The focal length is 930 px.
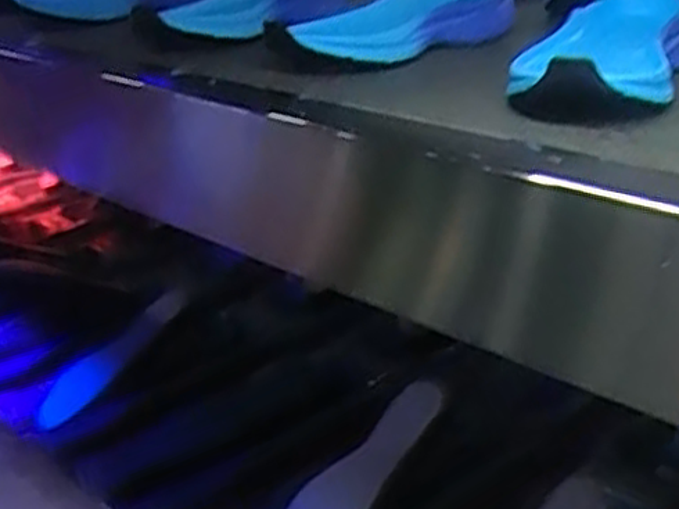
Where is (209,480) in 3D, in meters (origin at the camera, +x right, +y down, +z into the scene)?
(-0.145, 0.253, 1.051)

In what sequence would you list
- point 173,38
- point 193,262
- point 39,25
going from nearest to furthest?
point 173,38 < point 39,25 < point 193,262

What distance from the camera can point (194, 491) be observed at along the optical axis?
3.438ft

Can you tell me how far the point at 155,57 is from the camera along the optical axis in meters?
0.794

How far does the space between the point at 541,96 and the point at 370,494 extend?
0.512 m

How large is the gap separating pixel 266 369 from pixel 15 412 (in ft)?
1.083

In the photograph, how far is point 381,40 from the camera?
2.178 ft

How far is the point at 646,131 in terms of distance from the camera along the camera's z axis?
1.608 feet

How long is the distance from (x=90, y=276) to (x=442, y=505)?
30.46 inches

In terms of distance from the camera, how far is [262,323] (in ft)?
4.262

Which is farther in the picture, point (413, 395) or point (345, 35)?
point (413, 395)

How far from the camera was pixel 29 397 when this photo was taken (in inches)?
46.91

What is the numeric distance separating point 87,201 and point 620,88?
1.477 m

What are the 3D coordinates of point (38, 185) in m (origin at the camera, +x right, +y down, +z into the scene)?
(-0.663, -0.153, 2.056)

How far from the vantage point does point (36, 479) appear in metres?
0.950

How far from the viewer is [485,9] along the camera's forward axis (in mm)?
733

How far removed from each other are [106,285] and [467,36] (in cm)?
86.7

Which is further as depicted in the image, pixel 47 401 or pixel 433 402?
pixel 47 401

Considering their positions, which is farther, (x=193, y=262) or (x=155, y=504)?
(x=193, y=262)

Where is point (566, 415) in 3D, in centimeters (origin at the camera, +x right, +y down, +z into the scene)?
(26.4, 18.7, 108.3)

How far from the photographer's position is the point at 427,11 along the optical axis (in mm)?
696

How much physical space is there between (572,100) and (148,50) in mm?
430

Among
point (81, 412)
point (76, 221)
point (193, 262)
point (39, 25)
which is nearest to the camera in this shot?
point (39, 25)
